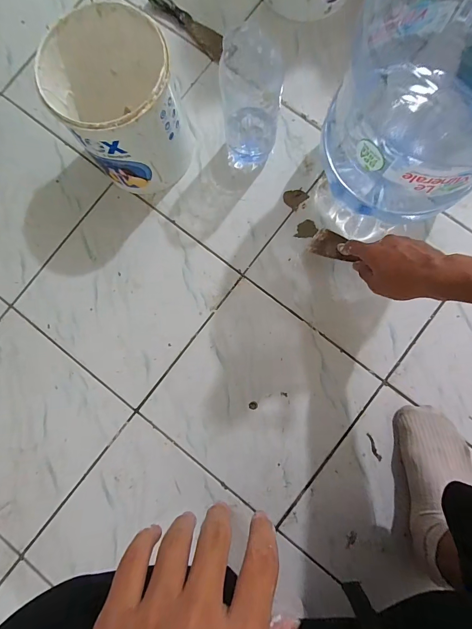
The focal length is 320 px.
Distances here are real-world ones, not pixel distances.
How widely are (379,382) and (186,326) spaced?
343 millimetres

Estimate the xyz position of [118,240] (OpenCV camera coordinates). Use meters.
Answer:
(-0.215, -0.136, 0.587)

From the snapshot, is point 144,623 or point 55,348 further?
point 55,348

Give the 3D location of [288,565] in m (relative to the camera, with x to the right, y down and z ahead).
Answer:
(0.083, 0.398, 0.506)

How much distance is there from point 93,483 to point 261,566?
0.478m

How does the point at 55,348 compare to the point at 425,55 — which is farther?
the point at 55,348

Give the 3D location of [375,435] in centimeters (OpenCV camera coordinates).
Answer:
(23.0, 20.1, 52.9)

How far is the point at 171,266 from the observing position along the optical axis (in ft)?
1.891

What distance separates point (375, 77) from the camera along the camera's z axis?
19.19 inches

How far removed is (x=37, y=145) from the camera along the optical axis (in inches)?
24.56

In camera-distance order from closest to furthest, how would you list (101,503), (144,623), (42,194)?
1. (144,623)
2. (101,503)
3. (42,194)

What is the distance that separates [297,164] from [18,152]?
0.538 m

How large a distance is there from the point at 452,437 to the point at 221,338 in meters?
0.399

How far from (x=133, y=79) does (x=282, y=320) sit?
1.574 feet

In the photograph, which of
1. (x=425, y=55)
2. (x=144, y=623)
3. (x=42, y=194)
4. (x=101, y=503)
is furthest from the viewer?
(x=42, y=194)

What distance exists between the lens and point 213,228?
0.585 m

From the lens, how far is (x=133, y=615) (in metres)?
0.152

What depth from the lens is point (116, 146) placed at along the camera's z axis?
45.6 centimetres

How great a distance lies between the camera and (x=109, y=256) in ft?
1.914

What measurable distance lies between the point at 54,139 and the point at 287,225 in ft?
1.582

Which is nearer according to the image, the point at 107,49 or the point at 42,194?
the point at 107,49

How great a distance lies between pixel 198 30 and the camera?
0.632 metres

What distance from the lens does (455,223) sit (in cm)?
56.5
